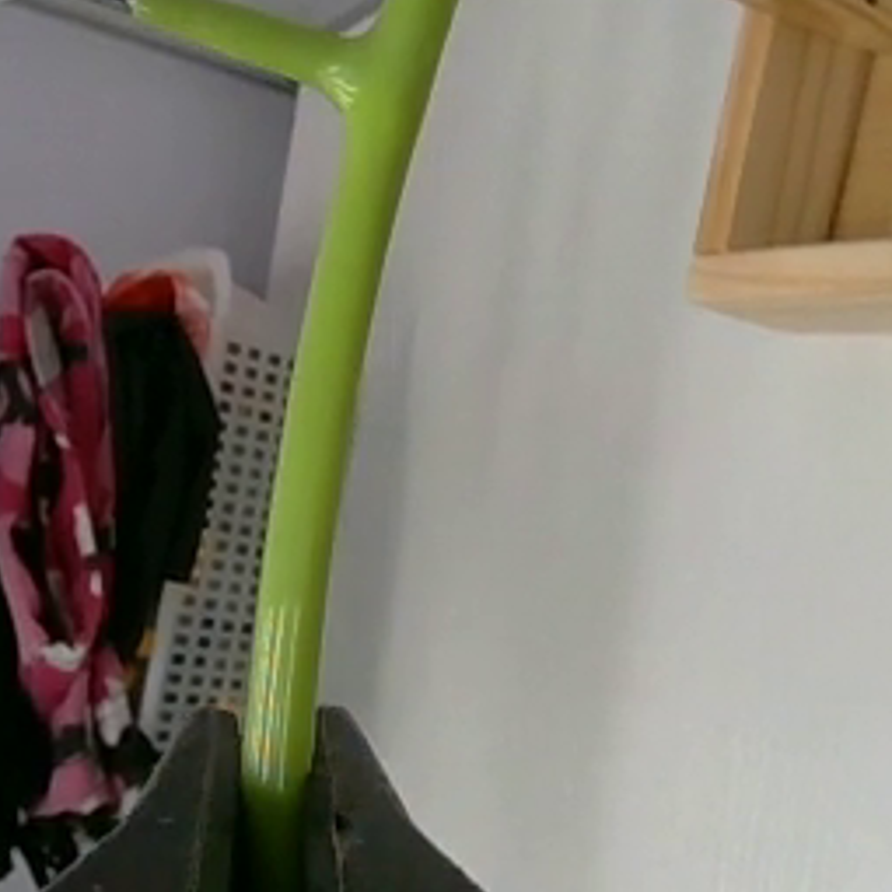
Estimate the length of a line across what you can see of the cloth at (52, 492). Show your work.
True span ~ 29.3 cm
Edge pixels: (29, 235), (82, 817)
Span in pixels = sqrt((82 - 29)**2 + (817 - 235)**2) = 584 px
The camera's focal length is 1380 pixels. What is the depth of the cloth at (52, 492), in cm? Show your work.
Depth = focal length * true span / span in pixels = 1380 * 29.3 / 584 = 69.2 cm
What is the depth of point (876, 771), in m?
0.429
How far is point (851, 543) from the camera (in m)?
0.453
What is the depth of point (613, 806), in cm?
53.7
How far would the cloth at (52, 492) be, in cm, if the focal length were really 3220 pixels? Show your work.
Depth = focal length * true span / span in pixels = 3220 * 29.3 / 584 = 161.6 cm
